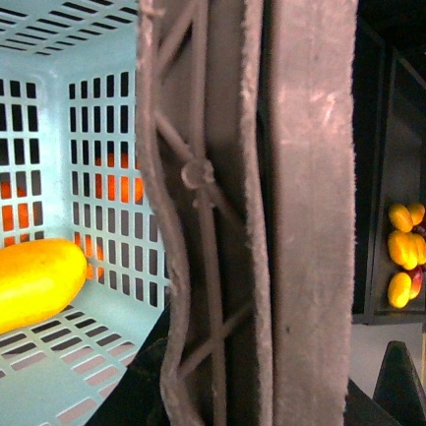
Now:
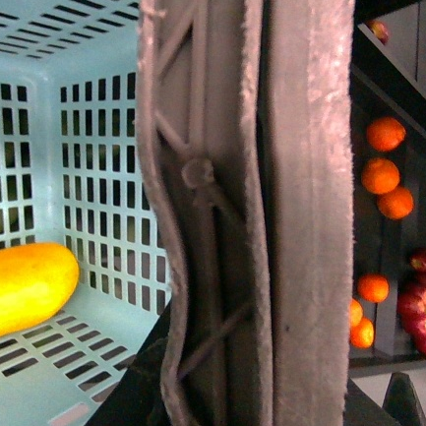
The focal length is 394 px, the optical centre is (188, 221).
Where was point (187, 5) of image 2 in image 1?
moved
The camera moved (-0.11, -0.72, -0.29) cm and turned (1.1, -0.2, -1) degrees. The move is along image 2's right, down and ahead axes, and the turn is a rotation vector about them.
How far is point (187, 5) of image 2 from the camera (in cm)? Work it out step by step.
Match in image 1: it moved, so can't triangulate
Depth by eye ≈ 7.0 cm
